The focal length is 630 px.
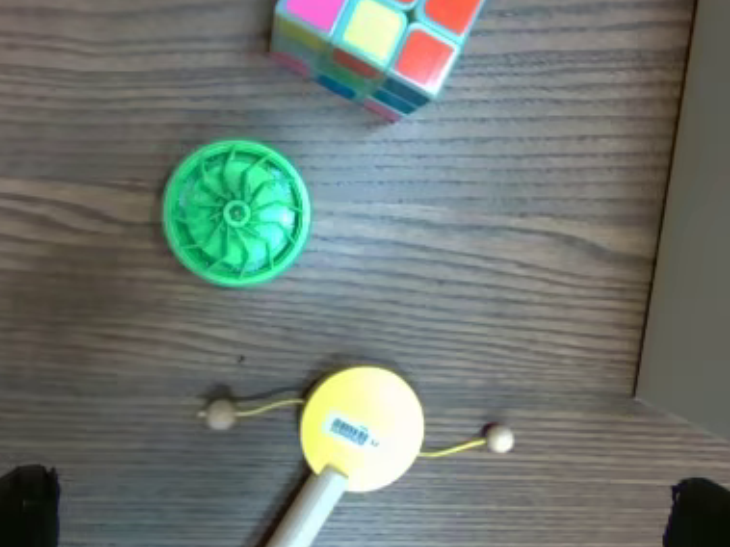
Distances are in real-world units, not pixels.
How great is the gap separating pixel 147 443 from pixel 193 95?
0.14 metres

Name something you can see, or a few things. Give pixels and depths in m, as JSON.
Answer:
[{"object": "colourful puzzle cube", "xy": [391, 6], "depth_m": 0.187}, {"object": "wooden handle", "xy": [299, 536], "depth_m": 0.241}, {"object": "loose toys", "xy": [363, 432], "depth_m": 0.246}, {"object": "green round disc", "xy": [235, 214], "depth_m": 0.216}]

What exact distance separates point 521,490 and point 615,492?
46 mm

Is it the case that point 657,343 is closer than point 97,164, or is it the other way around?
point 97,164

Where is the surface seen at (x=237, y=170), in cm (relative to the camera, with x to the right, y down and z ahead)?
(-4.4, -3.5, 21.6)

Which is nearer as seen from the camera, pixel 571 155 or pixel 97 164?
pixel 97 164

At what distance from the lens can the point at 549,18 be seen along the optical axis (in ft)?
0.84

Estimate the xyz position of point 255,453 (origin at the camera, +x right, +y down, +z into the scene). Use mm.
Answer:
(-44, 72, 250)

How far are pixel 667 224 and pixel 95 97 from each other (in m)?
0.24

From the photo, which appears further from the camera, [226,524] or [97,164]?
[226,524]

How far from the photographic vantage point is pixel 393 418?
248mm

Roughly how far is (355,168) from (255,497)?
0.453 ft

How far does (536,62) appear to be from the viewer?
0.840 feet

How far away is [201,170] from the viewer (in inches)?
8.45

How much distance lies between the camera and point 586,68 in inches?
10.24

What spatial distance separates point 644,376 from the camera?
272mm

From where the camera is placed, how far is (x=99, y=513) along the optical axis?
0.24m

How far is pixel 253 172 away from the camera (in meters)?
0.22
